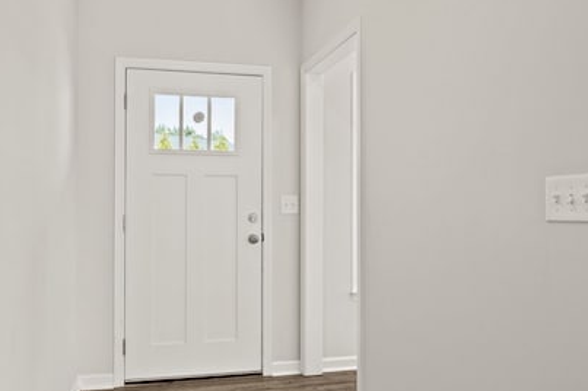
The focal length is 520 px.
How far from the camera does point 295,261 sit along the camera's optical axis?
335cm

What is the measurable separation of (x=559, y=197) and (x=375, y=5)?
1346 mm

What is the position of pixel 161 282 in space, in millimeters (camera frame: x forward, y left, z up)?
(3087, 816, -532)

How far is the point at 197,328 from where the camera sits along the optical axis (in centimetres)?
315

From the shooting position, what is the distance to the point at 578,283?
4.31 ft

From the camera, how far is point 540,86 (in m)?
1.45

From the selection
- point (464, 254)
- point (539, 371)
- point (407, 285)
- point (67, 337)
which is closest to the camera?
point (539, 371)

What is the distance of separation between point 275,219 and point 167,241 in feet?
2.29

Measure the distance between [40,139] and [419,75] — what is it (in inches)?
55.9

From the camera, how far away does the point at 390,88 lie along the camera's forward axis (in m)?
2.24

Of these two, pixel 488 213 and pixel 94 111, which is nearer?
pixel 488 213

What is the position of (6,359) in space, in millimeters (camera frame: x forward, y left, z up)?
(1298, 767, -438)

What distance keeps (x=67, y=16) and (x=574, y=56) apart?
225cm

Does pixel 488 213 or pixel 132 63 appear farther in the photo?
pixel 132 63

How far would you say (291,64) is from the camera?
3.38m

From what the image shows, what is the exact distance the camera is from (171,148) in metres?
3.14

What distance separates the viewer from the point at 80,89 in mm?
2972

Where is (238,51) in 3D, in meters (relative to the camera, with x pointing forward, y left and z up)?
(3.28, 0.36, 0.91)

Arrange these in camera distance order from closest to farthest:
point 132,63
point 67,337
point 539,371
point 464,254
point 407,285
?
1. point 539,371
2. point 464,254
3. point 407,285
4. point 67,337
5. point 132,63

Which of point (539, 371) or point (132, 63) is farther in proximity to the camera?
point (132, 63)

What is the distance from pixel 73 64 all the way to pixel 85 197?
757 millimetres

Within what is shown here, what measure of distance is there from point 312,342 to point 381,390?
1046mm

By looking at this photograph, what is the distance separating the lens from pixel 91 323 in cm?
294
